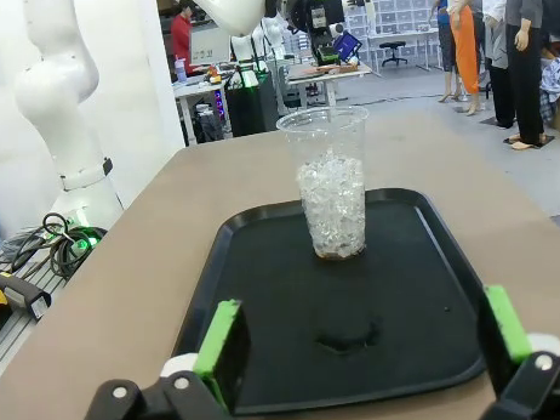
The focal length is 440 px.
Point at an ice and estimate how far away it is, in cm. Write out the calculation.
Location: (330, 181)
Edges: (302, 203), (364, 203)
Span in the image = 364 − 302 = 62 px
Actual span ≈ 6.0 cm
Distance = focal length × actual span / span in the image = 440 × 6.0 / 62 = 42.6 cm
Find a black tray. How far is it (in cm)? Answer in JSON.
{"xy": [378, 324], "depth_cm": 33.2}
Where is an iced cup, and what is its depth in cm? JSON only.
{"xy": [324, 136], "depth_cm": 39.7}
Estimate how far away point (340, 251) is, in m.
0.43
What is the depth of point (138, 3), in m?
1.72
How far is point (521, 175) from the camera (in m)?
2.68
